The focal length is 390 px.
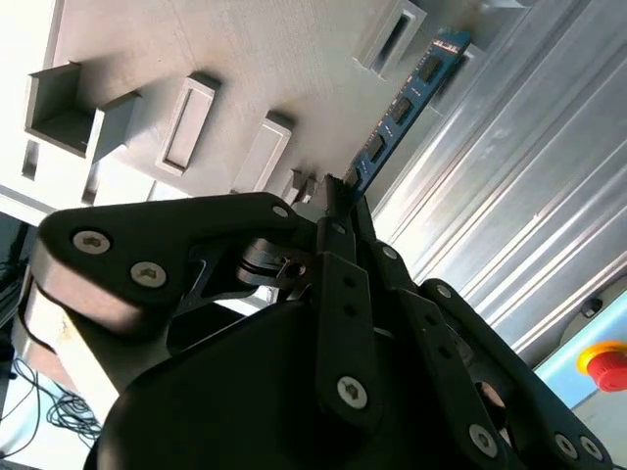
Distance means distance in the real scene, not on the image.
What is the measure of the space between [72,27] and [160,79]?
50mm

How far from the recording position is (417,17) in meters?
0.18

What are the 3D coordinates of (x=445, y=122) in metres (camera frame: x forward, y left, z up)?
(0.233, -0.080, 0.066)

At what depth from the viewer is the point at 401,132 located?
0.14 meters

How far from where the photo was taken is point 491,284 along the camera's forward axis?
29.6 cm

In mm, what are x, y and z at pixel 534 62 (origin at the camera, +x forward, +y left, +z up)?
(215, -125, 95)

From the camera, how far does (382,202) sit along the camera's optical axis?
0.857 feet

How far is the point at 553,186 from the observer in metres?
0.25

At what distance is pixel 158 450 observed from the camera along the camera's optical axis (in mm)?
52

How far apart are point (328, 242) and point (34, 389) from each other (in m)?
1.85

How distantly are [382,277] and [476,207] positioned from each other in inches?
6.92

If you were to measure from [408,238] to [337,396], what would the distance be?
0.22 meters

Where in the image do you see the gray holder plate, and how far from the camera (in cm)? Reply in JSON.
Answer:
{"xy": [245, 58], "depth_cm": 21.1}

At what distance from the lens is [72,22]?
0.668 ft

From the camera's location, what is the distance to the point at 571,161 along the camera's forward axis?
24.5 cm

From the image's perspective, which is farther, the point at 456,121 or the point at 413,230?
the point at 413,230
